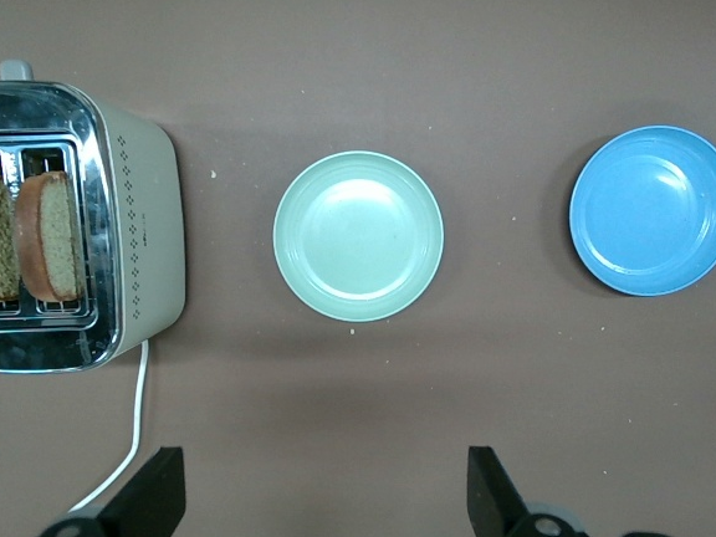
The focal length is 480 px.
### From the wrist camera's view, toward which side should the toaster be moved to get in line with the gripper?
right

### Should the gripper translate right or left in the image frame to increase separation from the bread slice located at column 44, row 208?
right

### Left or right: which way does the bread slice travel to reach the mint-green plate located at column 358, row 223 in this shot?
right

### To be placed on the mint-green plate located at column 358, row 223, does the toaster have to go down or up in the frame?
down

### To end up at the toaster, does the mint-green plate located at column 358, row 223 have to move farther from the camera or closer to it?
closer

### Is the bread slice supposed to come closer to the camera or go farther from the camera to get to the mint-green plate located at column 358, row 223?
farther

